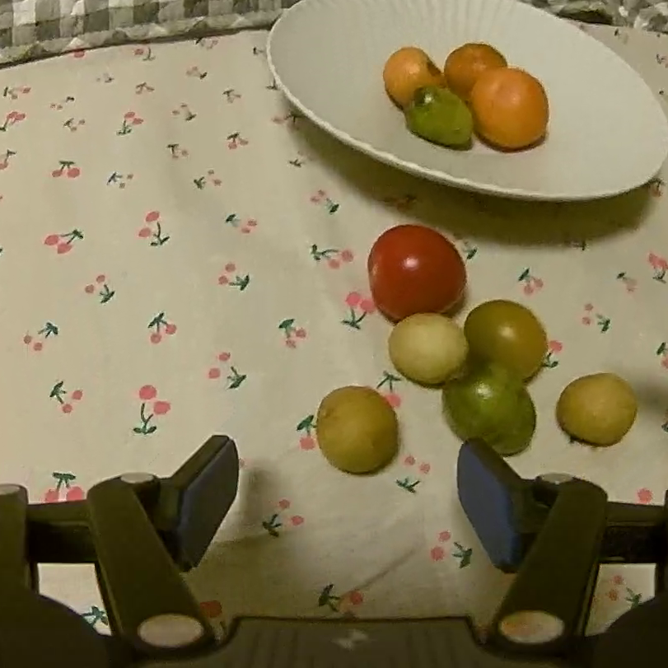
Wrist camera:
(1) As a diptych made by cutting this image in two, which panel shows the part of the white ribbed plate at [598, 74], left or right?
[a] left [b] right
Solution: [b]
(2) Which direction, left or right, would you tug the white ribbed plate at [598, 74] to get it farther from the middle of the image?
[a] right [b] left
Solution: [a]
